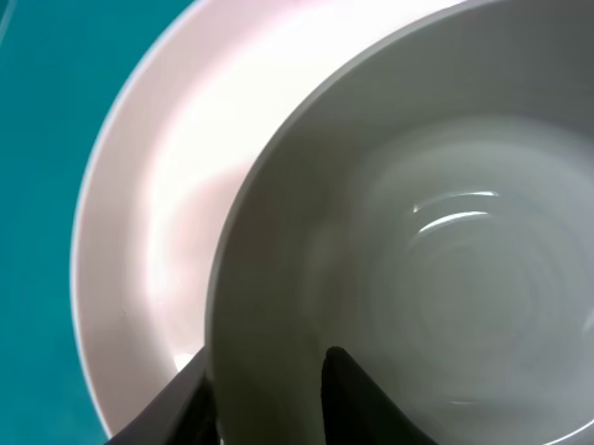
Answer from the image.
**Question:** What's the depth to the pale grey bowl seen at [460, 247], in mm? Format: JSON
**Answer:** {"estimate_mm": 121}

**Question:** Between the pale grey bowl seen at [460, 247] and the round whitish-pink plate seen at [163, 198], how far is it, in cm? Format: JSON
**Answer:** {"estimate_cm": 9.3}

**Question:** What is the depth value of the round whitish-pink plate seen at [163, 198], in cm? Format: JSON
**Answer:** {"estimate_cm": 12.8}

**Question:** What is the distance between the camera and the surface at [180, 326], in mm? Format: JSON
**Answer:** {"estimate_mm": 129}

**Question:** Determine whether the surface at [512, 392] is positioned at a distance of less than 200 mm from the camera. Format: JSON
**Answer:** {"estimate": true}

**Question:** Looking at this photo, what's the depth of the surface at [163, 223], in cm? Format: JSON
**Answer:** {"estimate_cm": 12.8}

